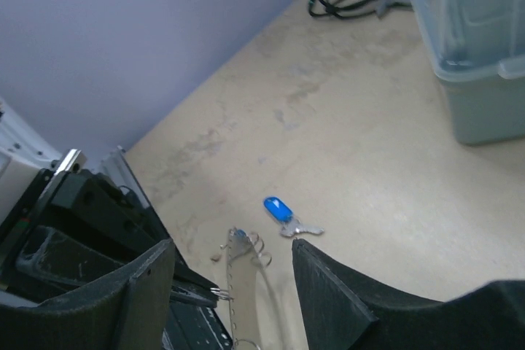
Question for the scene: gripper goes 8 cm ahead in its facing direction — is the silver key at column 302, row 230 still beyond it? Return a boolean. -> True
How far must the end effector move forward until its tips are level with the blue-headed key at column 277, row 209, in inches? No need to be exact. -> 6 in
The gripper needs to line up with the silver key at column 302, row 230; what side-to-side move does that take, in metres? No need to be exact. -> Right by 0.08 m
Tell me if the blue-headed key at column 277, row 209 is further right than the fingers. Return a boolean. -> True
